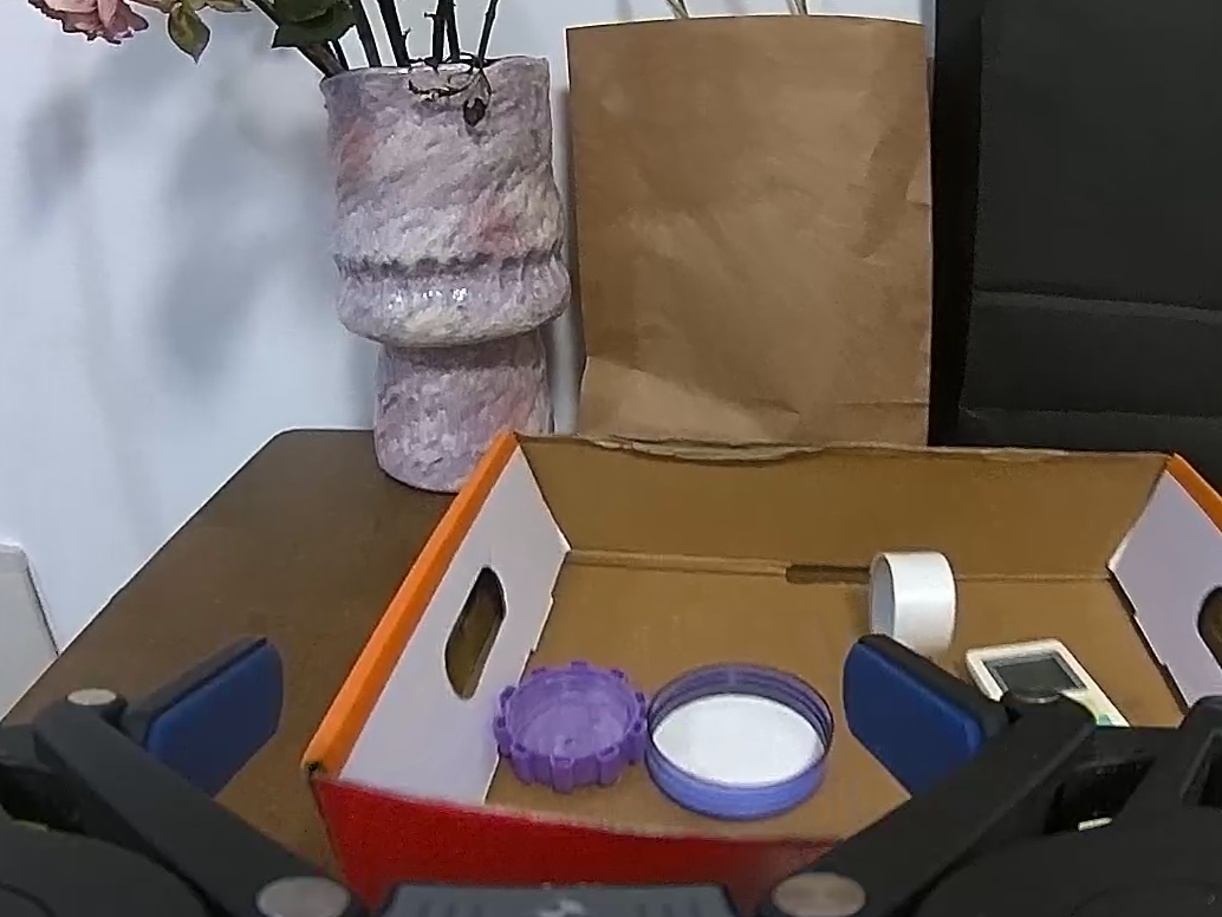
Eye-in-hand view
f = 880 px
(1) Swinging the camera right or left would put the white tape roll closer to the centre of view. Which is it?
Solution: right
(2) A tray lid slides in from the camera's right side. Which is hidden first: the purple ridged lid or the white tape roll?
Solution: the white tape roll
